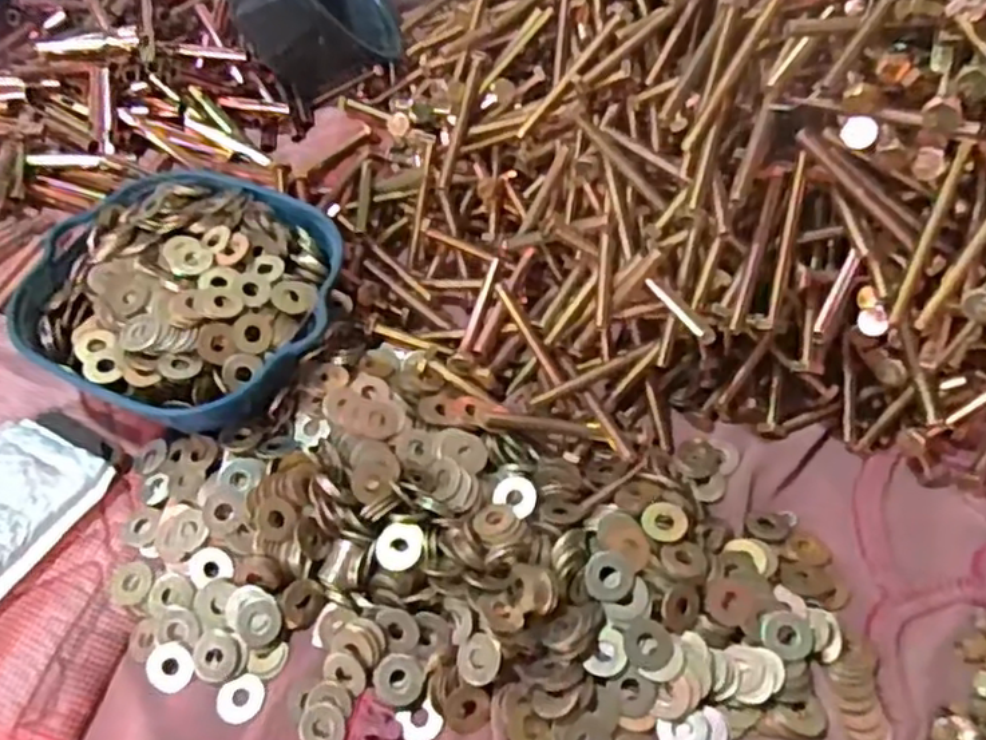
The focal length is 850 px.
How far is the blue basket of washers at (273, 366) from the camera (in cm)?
56.7
